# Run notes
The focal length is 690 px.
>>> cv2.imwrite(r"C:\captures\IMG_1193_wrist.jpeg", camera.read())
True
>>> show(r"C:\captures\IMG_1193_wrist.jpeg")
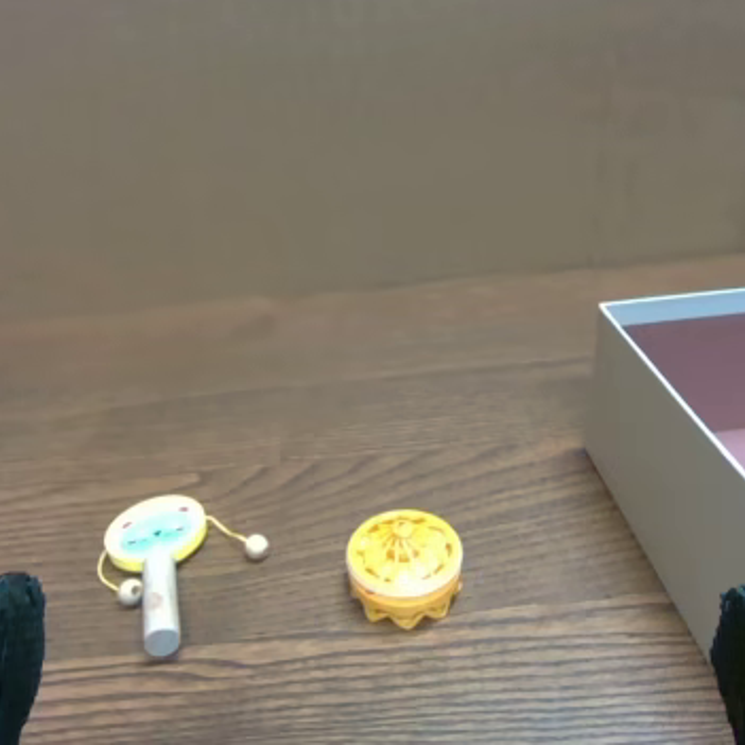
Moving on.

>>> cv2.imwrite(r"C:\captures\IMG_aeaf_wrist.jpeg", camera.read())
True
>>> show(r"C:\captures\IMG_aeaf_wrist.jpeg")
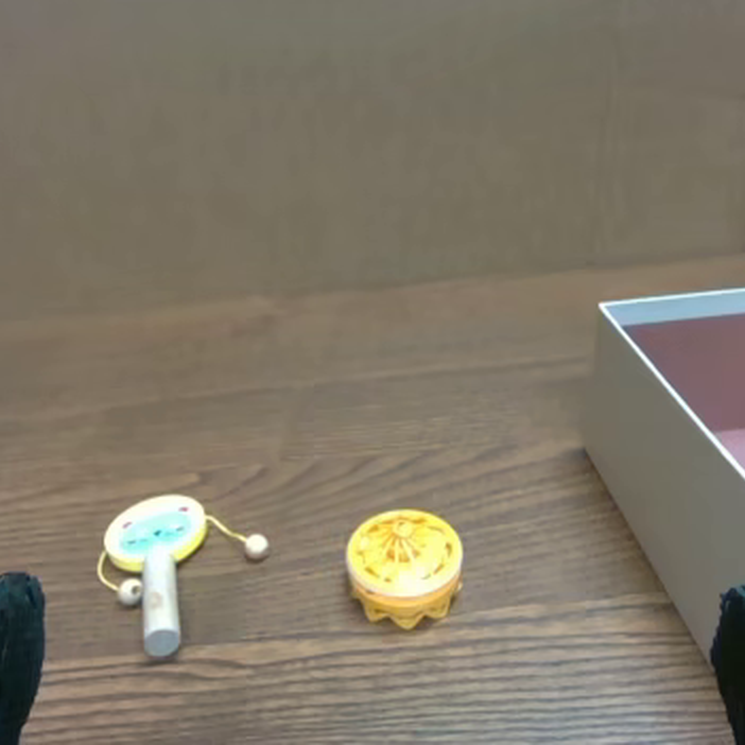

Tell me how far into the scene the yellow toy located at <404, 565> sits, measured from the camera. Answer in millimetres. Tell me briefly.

About 299 mm from the camera.

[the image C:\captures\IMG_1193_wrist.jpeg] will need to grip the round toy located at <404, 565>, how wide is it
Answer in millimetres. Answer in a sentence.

I'd estimate 49 mm.

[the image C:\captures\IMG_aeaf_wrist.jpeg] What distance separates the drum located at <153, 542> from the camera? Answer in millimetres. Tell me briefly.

About 337 mm from the camera.

